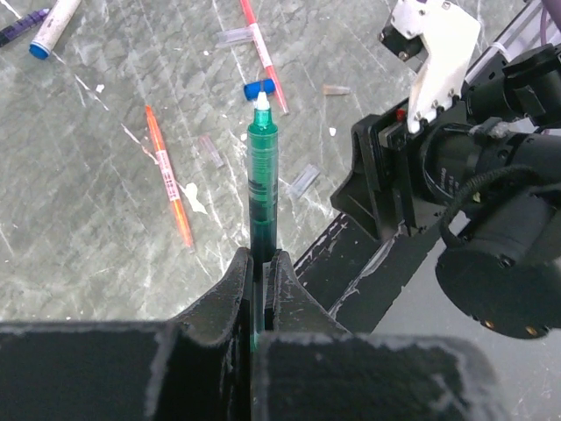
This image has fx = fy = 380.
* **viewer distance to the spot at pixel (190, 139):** 377 mm
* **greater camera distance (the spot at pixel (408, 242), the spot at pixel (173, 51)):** the spot at pixel (408, 242)
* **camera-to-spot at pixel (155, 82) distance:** 371 mm
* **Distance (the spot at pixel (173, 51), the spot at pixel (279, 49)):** 116 mm
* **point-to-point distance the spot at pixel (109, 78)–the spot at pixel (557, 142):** 358 mm
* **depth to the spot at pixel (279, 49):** 424 mm
